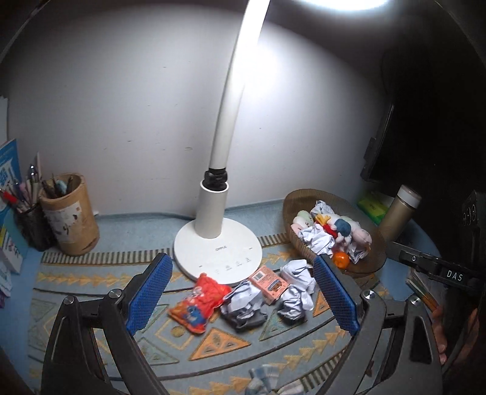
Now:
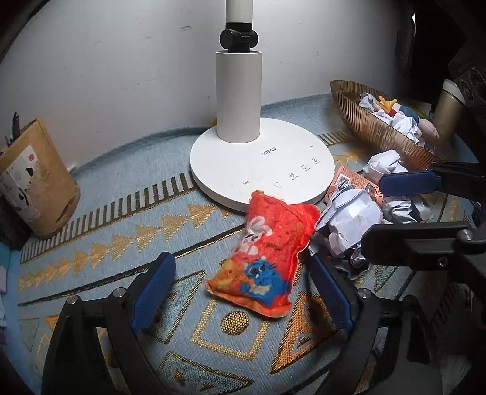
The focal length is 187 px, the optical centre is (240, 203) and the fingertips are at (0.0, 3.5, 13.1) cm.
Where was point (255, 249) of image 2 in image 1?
[193, 300]
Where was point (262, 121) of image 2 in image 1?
[225, 224]
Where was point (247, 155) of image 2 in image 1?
[207, 248]
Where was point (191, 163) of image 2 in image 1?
[174, 243]
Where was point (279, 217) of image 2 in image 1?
[209, 289]
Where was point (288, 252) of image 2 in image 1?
[208, 305]
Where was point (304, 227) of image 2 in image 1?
[221, 297]
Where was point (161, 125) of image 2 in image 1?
[161, 208]
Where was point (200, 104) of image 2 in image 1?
[189, 201]
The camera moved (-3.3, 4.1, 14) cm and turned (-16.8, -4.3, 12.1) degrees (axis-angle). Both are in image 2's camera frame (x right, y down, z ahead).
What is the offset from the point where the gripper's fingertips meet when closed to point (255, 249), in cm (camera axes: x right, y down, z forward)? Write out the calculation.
In image 1: (193, 300)
Lens distortion: too large to triangulate
Depth ≈ 11.1 cm
Right of the camera = (x - centre x) · depth / focal length = (255 - 240) · 11.1 / 187 = 0.9 cm
Down from the camera = (y - centre y) · depth / focal length = (249 - 203) · 11.1 / 187 = 2.7 cm
From the fingertips = (right, down, depth) - fingertips = (0.9, 2.7, 11.1) - (0.0, 3.5, 13.1) = (0.9, -0.8, -2.0) cm
Between the fingers? maybe
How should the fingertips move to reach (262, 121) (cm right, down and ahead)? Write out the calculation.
In image 1: (225, 224)
Lens distortion: too large to triangulate
Depth ≈ 23.3 cm
Right of the camera ≈ 2.9 cm
Down from the camera ≈ -10.9 cm
From the fingertips = (right, down, depth) - fingertips = (2.9, -10.9, 23.3) - (0.0, 3.5, 13.1) = (2.9, -14.4, 10.2) cm
Between the fingers? no
